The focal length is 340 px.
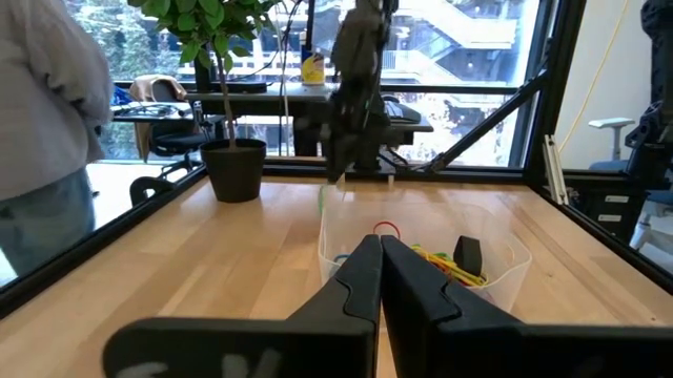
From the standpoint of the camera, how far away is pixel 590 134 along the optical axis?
7.886 feet

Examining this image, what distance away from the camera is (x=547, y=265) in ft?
1.443

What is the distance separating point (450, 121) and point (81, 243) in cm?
253.8

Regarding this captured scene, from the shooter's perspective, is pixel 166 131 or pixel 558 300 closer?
pixel 558 300

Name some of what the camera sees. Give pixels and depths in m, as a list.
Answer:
- bin (494, 261): 0.396 m
- small black block (466, 252): 0.390 m

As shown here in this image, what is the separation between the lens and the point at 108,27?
291.8 cm

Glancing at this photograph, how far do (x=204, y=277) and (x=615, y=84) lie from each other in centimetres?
289.8

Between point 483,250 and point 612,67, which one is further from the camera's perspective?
point 612,67

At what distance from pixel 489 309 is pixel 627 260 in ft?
1.777

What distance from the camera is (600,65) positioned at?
221.9 cm

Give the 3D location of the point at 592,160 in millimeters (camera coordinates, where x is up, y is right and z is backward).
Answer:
(236, 1824, -2430)

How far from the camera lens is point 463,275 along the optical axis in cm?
35.9

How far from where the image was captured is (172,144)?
8.182 ft

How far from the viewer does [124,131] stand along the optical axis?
3.269m

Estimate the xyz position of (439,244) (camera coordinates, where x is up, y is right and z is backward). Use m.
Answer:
(-0.068, 0.133, -0.453)

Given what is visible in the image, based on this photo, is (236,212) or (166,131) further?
(166,131)

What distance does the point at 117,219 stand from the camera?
1.674ft

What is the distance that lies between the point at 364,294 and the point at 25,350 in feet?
1.256
